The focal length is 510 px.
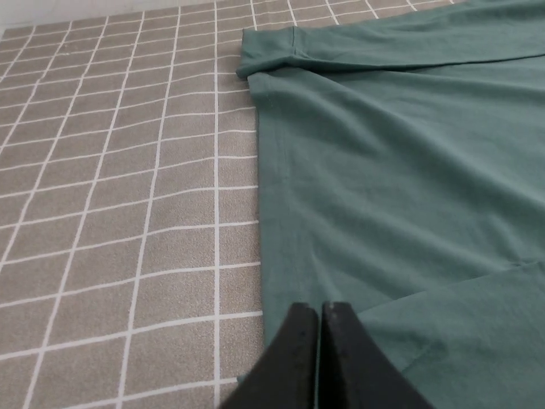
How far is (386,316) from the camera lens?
0.272 metres

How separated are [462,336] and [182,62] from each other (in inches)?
17.26

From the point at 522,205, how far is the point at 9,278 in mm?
332

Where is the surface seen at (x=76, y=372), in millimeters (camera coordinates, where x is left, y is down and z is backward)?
(102, 88, -276)

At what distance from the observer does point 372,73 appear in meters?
0.486

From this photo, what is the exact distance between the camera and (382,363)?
8.5cm

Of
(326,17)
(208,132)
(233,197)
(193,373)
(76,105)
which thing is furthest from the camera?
(326,17)

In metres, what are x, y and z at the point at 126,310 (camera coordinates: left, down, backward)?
(0.085, 0.062, -0.305)

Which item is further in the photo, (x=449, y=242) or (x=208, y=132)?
(x=208, y=132)

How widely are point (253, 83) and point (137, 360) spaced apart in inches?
11.68

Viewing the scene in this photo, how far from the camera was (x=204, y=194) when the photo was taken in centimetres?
38.1

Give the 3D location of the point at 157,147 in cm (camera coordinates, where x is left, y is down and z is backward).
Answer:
(9.7, -4.8, -44.3)

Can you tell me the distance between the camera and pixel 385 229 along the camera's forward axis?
1.067 feet

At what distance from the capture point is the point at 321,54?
1.726 feet

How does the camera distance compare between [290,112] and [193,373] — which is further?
[290,112]

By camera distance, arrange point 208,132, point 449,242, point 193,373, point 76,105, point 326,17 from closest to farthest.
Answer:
point 193,373
point 449,242
point 208,132
point 76,105
point 326,17

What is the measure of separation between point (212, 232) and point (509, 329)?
191 mm

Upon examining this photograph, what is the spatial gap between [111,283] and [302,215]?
12.9cm

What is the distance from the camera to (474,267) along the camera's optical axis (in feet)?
0.949

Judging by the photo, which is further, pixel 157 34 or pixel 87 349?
pixel 157 34

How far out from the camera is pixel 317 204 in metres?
0.355

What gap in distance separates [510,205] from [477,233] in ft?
0.117

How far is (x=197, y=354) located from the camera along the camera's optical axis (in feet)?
0.895
